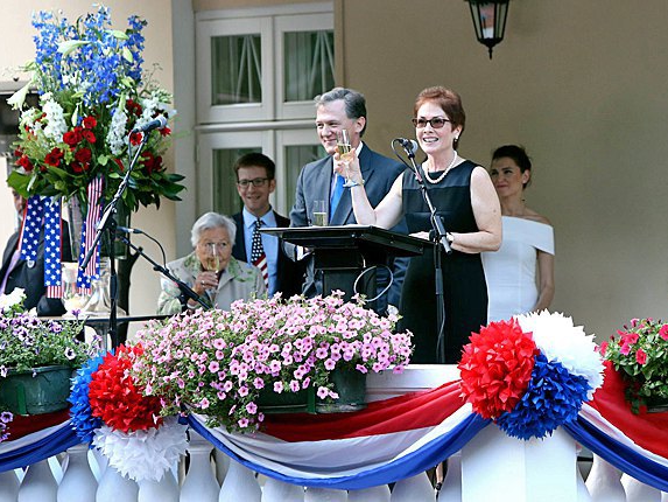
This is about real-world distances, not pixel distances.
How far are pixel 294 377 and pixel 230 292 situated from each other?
17.4ft

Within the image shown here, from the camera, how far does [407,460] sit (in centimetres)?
617

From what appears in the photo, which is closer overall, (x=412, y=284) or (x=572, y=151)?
(x=412, y=284)

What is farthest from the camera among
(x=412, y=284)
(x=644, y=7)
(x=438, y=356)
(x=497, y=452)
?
(x=644, y=7)

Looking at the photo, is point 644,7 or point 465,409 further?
point 644,7

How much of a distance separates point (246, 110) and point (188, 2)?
80 centimetres

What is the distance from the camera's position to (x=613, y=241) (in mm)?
13549

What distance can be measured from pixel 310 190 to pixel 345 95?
1.70 ft

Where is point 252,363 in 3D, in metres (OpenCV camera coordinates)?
(-0.21, 0.30, 6.08)

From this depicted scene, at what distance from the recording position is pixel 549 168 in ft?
45.0

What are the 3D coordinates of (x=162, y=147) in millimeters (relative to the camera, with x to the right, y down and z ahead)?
(-801, -482, 10805)

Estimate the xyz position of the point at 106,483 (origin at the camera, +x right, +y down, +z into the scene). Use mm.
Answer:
(-671, 687, 6831)

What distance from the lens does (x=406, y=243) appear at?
7202mm

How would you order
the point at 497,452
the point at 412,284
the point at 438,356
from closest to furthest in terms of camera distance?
the point at 497,452
the point at 438,356
the point at 412,284

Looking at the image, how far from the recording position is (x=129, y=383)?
255 inches

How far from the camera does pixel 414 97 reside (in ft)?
46.3

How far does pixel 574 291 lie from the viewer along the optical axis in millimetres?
13694

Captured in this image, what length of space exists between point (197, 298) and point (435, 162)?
1.19 m

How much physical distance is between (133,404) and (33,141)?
13.6ft

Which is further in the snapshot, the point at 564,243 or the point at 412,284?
the point at 564,243

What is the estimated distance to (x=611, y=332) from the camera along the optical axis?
13469 millimetres

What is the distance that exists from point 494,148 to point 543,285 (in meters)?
1.95

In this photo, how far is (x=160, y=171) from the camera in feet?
35.6
